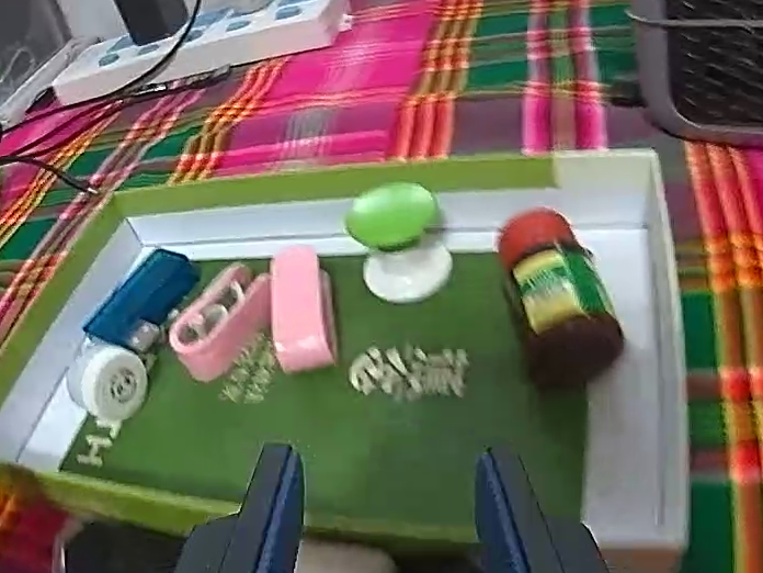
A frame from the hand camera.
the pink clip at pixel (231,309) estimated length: 46 millimeters.
